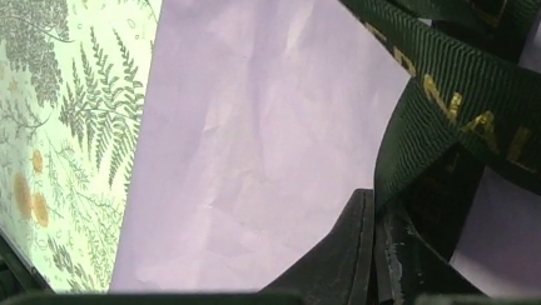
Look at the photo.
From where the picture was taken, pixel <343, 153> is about 6.3 in away.
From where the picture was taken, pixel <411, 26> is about 4.7 in away.
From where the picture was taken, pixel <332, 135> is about 6.4 in away.
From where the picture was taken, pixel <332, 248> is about 3.9 in away.
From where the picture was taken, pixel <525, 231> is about 4.6 in away.
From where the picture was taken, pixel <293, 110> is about 6.7 in away.
